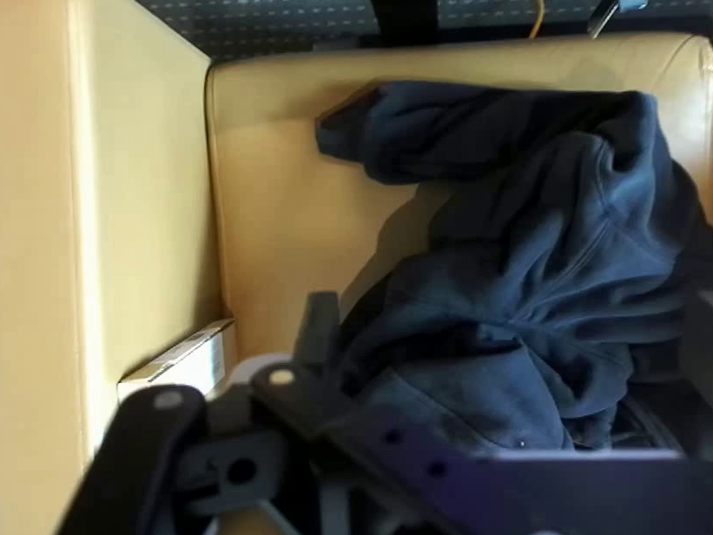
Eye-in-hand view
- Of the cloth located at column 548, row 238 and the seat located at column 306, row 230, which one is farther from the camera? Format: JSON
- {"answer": "seat"}
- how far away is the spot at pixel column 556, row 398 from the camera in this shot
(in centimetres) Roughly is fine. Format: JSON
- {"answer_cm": 59}
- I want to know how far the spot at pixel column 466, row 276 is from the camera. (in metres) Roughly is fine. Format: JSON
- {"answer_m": 0.57}
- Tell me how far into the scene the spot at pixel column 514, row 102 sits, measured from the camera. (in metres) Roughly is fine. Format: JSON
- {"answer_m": 0.64}
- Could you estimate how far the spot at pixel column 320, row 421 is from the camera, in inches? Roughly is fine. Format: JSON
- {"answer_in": 4}
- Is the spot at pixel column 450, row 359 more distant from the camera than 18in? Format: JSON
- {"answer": true}
